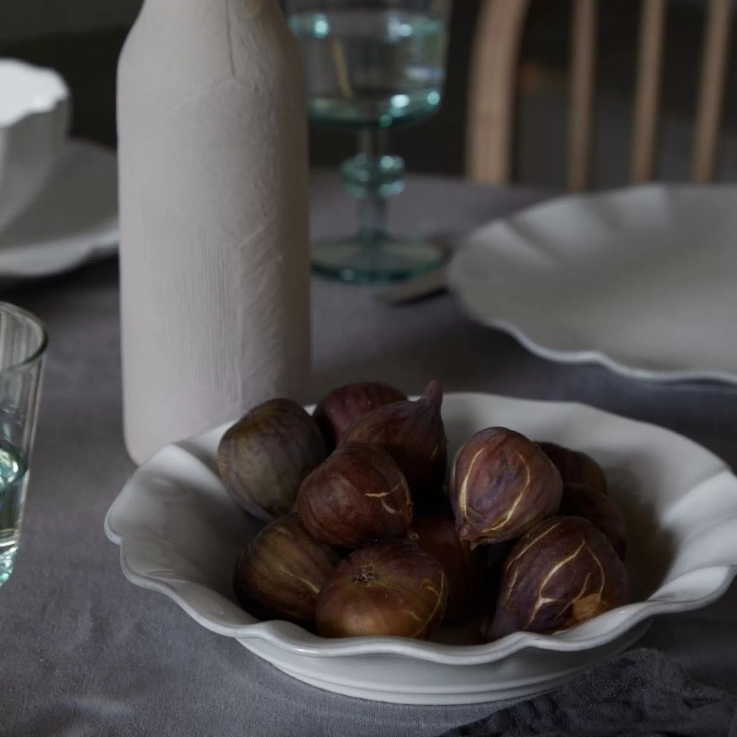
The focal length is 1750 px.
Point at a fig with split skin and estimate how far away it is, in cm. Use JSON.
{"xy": [558, 578], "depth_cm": 59.8}
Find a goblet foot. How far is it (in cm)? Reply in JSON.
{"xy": [375, 259], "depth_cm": 92.2}
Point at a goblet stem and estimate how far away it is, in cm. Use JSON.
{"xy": [373, 183], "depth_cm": 92.4}
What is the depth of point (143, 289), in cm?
70.7
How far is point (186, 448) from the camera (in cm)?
67.9
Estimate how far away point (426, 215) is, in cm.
100.3
